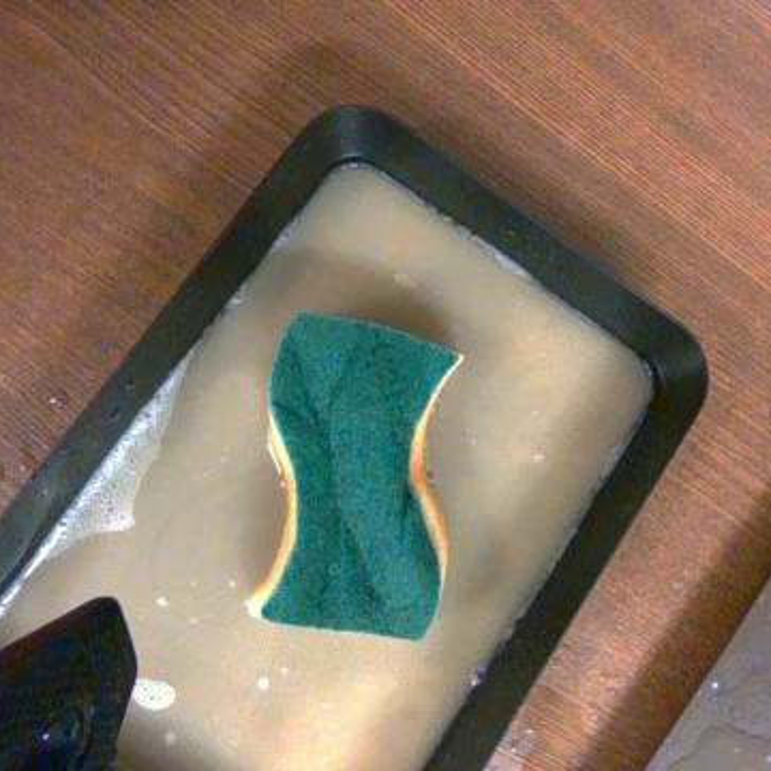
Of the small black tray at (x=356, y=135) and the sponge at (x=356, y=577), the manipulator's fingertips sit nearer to the sponge.
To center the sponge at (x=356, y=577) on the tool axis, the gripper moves 4.5 cm left and 10.2 cm down.
